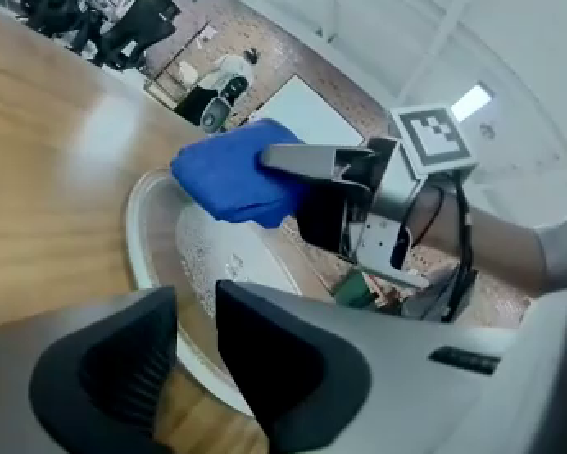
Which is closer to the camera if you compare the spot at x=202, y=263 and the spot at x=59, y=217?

the spot at x=59, y=217

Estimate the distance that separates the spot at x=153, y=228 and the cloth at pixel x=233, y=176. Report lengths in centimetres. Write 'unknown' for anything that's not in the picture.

about 9.1 centimeters

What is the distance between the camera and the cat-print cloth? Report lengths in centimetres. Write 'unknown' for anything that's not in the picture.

unknown

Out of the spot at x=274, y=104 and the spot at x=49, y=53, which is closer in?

the spot at x=49, y=53

